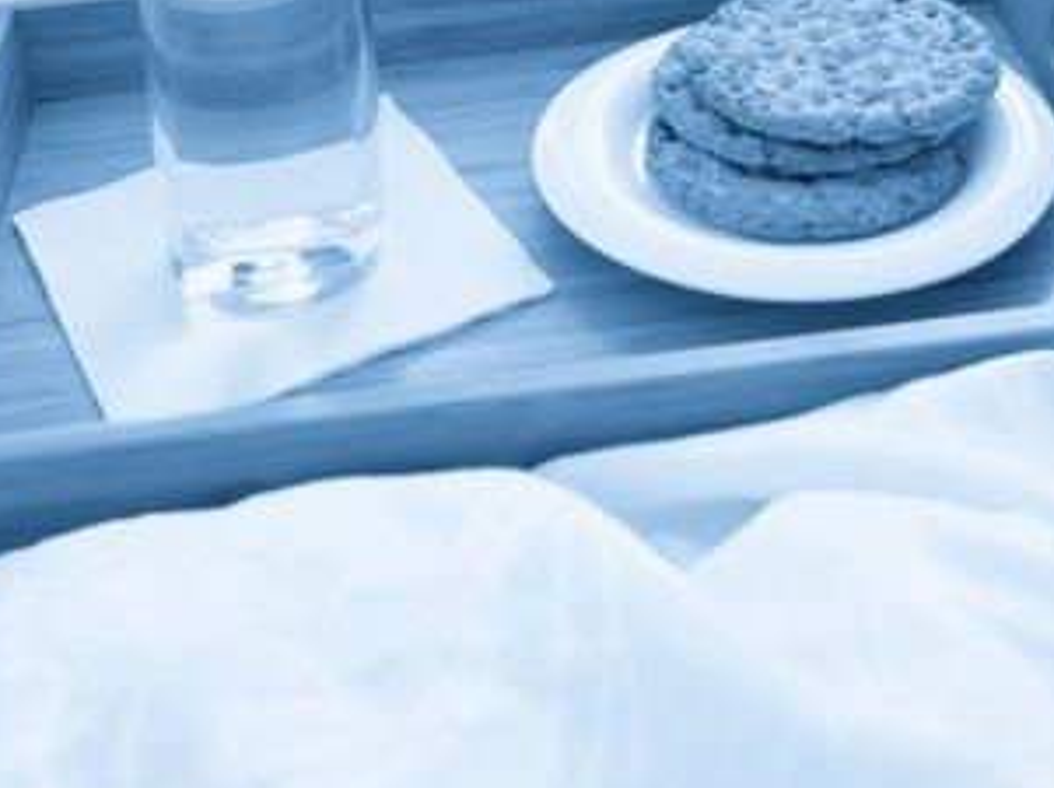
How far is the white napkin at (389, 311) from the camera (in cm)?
81.3
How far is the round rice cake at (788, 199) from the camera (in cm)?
80.4
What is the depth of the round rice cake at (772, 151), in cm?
80.9
